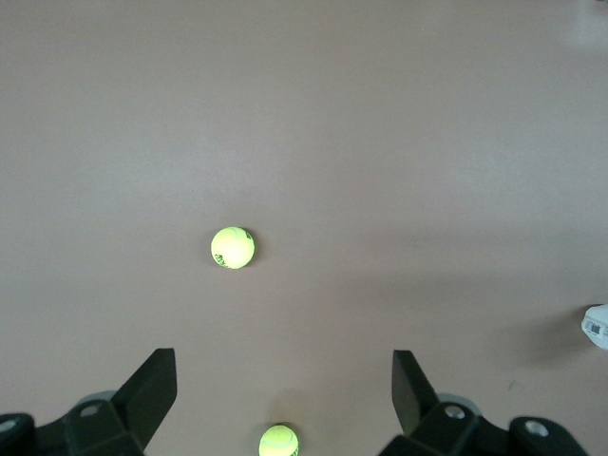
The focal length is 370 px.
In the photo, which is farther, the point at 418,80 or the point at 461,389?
the point at 461,389

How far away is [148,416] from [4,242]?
702 millimetres

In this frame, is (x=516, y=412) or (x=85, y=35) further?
(x=516, y=412)

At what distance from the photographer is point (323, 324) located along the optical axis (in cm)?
64.6

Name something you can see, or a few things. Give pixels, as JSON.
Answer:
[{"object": "can", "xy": [596, 328]}]

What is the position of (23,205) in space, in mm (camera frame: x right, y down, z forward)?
(-493, -46, 634)

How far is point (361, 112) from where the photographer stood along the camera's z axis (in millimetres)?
610

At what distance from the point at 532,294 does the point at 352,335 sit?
320 millimetres

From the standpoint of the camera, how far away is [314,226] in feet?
2.066

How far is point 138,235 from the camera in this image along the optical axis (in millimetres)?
637

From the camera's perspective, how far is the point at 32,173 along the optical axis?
628 mm

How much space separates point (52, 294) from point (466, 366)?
74.6cm

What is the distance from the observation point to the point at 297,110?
2.006 ft

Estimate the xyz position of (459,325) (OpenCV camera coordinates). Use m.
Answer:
(0.266, 0.163, 0.641)

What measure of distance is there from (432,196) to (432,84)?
18.4 cm

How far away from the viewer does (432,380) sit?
652mm

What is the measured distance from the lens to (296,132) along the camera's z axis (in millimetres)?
615
